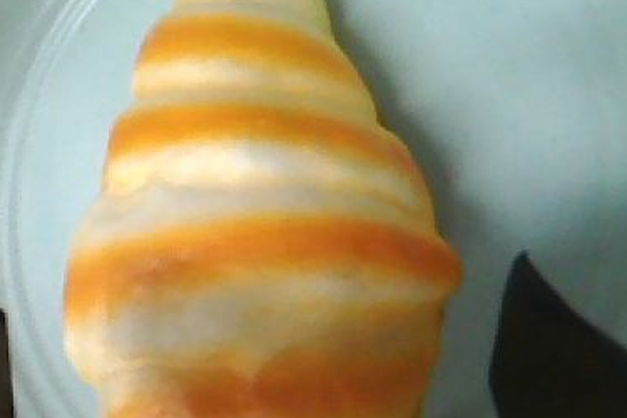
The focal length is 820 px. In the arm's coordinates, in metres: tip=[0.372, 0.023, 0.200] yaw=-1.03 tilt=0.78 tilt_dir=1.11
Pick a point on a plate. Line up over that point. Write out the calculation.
Plate: at (515, 19)
Going straight down, the gripper lands at: (330, 358)
Offset right in the image ~ 0.031 m
Offset up in the image ~ 0.073 m
Image right, in the arm's axes = (cos(yaw), sin(yaw)) = (cos(-1.03), sin(-1.03)) = (0.515, -0.857)
Image up, in the arm's axes = (-sin(yaw), cos(yaw)) = (0.857, 0.515)
Move = offset right * image right + offset up * image up = 0.031 * (0.515, -0.857) + 0.073 * (0.857, 0.515) = (0.079, 0.011) m
Target = tip + move = (0.372, 0.023) + (0.079, 0.011) = (0.451, 0.034) m
Length of the move = sqrt(0.079**2 + 0.011**2) = 0.080 m
Lined up to begin with (within 0.02 m)? 0.080 >= 0.02, so no
